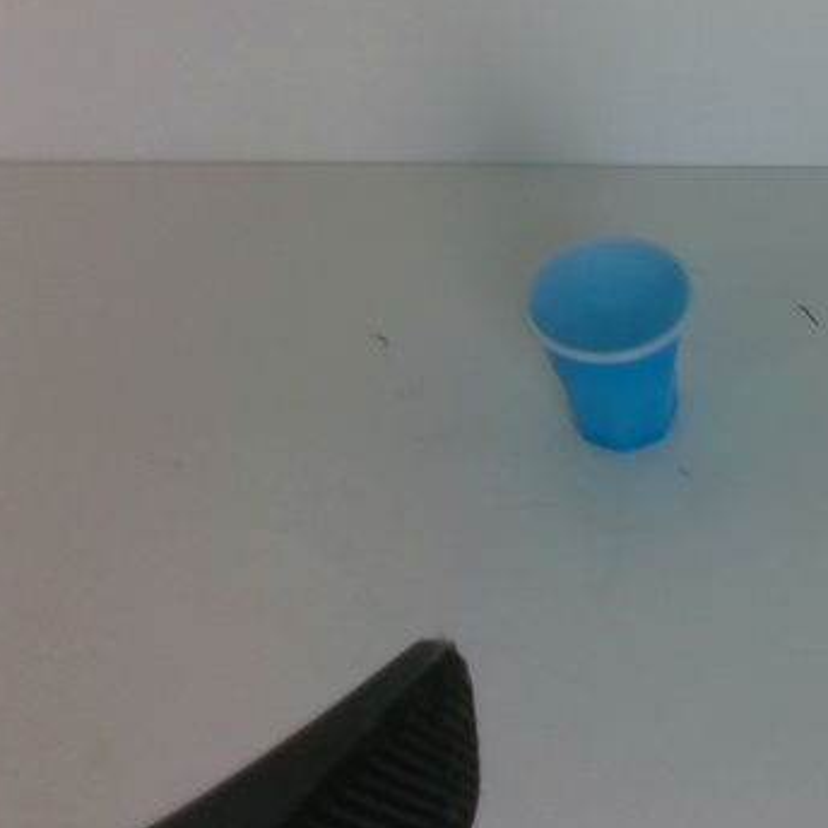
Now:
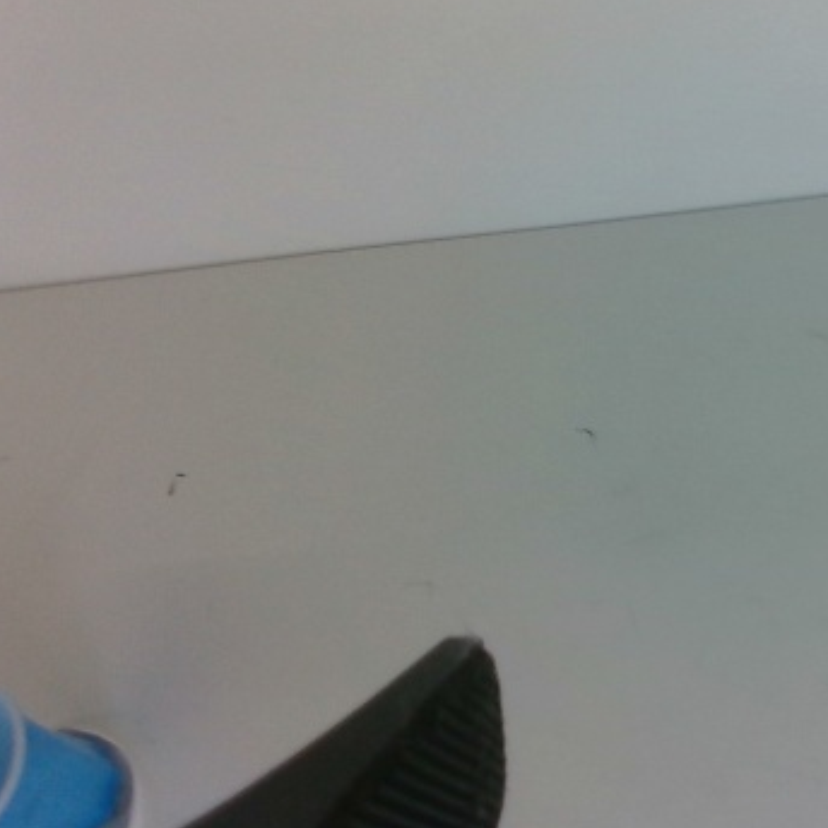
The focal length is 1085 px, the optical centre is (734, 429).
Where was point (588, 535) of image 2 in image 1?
[358, 420]
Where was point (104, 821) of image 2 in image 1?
out of view
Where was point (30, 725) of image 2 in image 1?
out of view
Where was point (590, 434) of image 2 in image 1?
[381, 332]
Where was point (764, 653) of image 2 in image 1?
[522, 539]
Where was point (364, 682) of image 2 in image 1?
[72, 536]
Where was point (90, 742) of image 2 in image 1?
out of view
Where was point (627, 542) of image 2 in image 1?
[398, 430]
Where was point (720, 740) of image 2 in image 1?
[459, 617]
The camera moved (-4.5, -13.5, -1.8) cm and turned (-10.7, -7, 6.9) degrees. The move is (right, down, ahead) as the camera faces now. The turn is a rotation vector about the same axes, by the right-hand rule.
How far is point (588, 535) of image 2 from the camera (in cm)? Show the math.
Same point in image 1: (358, 420)
Lens distortion: small
With the camera's turn undone = (358, 420) rotated by (10.7, 7, -6.9) degrees = (486, 256)
Disparity in y = 256 - 535 = -279 px
Pixels from centre = 256 - 429 = -173 px
Depth = (focal length * move down - pixels from centre * move ahead) / disparity = (1085 * (-13.5) - (-173) * (-1.8)) / (-279) = (-14647.5 - 311.4) / (-279) = -14958.9 / (-279) = 53.6 cm
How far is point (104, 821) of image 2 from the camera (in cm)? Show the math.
Same point in image 1: out of view, so can't triangulate
Depth by eye ≈ 50.0 cm
